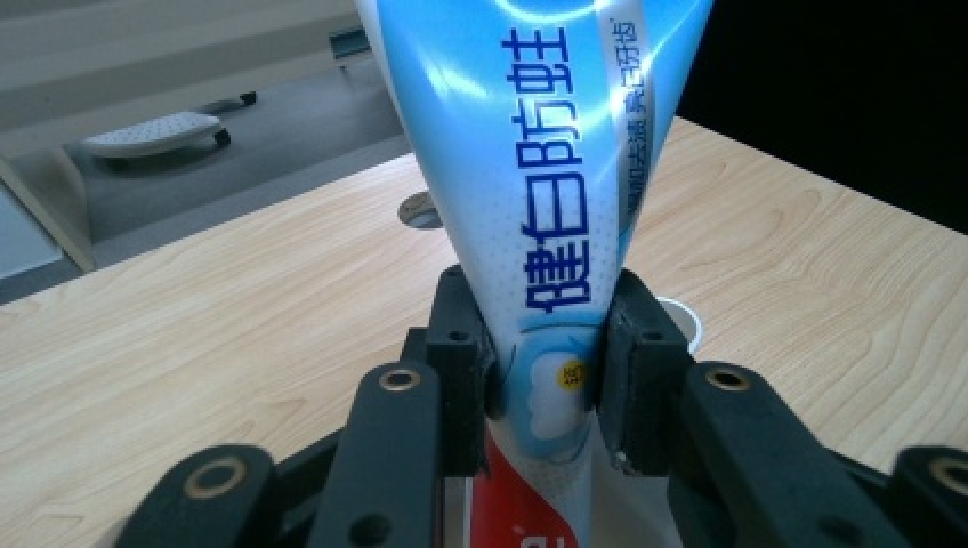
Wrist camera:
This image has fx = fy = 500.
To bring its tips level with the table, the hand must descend 12.8 cm.
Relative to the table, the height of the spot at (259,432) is 0.0 cm.
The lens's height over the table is 21.0 cm.
